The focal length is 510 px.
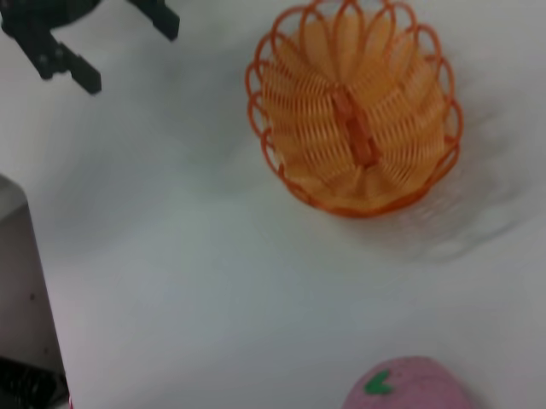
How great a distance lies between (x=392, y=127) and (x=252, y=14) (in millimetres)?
201

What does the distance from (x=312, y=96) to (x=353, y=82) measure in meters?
0.03

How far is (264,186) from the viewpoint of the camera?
0.38 meters

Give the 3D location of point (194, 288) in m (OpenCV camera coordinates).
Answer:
(-0.058, 0.057, 0.358)

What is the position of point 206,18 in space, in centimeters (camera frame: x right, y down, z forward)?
(-6.7, -17.5, 48.7)

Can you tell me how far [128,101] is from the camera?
46.3 centimetres

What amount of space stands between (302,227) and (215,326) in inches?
3.46

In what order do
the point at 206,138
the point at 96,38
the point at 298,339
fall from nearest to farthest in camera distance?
the point at 298,339
the point at 206,138
the point at 96,38

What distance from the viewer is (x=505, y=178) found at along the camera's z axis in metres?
0.33

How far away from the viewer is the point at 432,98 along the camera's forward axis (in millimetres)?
343

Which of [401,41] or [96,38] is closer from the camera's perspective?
[401,41]

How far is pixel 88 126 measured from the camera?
0.46 meters

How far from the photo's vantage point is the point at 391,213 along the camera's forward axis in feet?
1.12

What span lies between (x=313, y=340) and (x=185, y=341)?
86 millimetres

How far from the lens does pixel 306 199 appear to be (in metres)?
0.35

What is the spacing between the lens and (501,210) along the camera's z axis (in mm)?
323

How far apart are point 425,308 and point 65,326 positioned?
0.816 feet

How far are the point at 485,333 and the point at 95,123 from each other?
356 millimetres

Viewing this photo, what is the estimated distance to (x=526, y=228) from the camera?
31.4cm

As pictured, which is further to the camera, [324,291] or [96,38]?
[96,38]

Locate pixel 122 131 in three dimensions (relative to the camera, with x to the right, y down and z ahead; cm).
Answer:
(-13.5, -6.4, 44.7)

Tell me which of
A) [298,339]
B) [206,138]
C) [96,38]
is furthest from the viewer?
[96,38]
